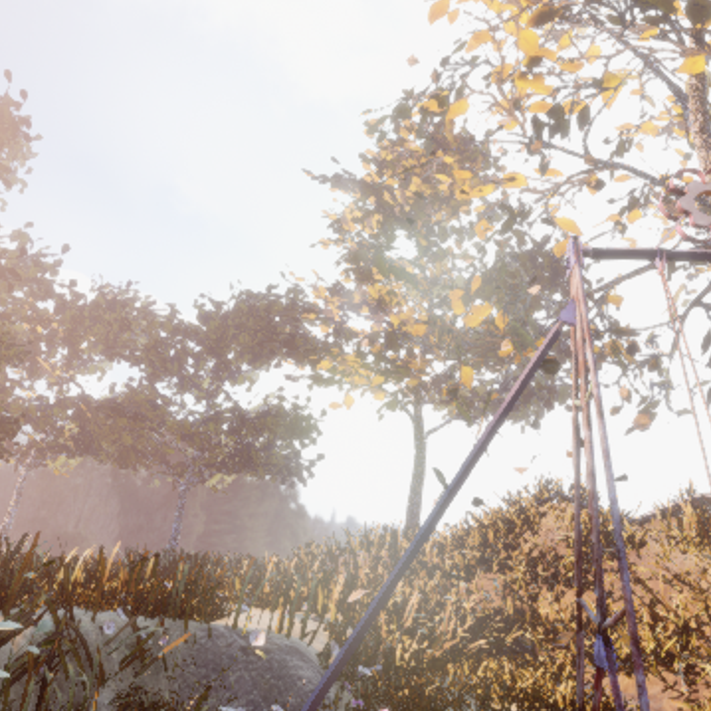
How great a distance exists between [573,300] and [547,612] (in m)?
12.9

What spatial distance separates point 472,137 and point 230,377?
1402 inches

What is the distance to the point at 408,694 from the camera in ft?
36.6

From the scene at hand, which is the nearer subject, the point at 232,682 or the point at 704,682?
the point at 232,682

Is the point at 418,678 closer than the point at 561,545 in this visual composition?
Yes

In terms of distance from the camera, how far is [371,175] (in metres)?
44.9

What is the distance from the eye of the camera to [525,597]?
19.9 m

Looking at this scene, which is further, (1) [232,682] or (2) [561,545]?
(2) [561,545]

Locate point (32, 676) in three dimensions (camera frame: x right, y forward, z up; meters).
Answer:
(-3.95, 8.51, -3.80)

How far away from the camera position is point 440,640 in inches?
541

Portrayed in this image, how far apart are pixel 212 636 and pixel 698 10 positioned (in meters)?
20.1

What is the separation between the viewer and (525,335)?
2119 centimetres

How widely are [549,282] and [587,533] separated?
2510cm

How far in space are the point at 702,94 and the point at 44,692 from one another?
78.2 feet

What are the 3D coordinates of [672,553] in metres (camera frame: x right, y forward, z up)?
(9.11, 19.53, -5.44)

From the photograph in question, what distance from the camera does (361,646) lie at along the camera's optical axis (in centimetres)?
1300

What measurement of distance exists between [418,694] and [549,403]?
33.5 metres

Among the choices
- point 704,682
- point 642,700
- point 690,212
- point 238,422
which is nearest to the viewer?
point 642,700

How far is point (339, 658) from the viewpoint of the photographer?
7.07 metres

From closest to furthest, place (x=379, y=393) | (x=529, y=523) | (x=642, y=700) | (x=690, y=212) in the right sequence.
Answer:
(x=642, y=700), (x=690, y=212), (x=529, y=523), (x=379, y=393)

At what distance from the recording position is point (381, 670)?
12.0 metres

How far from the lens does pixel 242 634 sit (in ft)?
37.5

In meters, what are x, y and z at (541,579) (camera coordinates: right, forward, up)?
(5.34, 19.61, -6.16)
